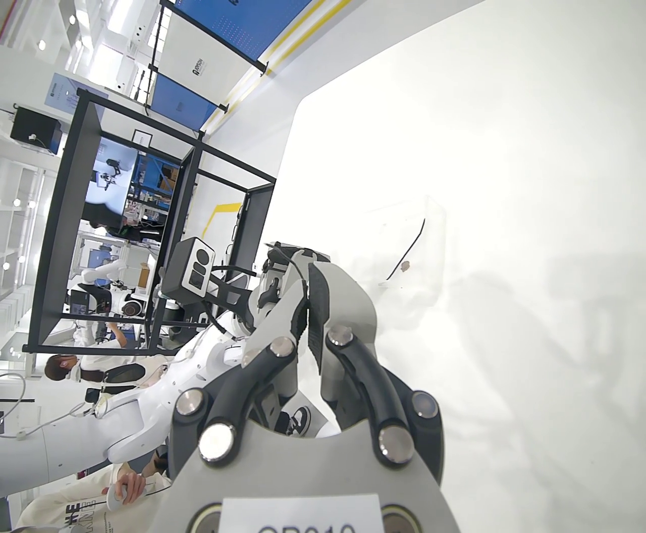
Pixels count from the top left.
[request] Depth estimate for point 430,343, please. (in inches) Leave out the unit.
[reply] 10
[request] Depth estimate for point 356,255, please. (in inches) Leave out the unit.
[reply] 15
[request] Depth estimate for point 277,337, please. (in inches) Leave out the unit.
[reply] 3
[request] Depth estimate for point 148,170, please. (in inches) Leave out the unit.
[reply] 138
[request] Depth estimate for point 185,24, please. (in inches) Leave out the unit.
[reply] 92
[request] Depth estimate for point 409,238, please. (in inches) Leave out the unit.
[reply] 12
